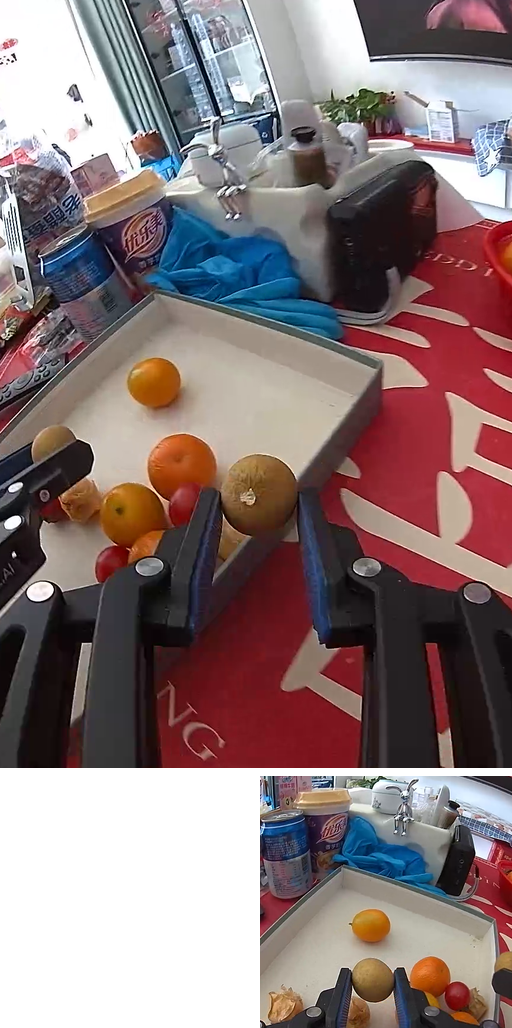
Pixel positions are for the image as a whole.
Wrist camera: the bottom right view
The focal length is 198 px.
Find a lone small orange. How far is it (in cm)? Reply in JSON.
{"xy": [371, 925], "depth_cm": 18.6}
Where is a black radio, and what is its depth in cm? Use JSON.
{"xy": [460, 863], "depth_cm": 24.7}
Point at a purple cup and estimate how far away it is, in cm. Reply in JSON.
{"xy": [328, 831], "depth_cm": 23.5}
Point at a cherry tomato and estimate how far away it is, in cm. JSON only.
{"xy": [457, 995], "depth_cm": 13.4}
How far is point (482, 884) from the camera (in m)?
0.33
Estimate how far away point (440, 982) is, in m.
0.14
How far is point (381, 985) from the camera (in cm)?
10.5
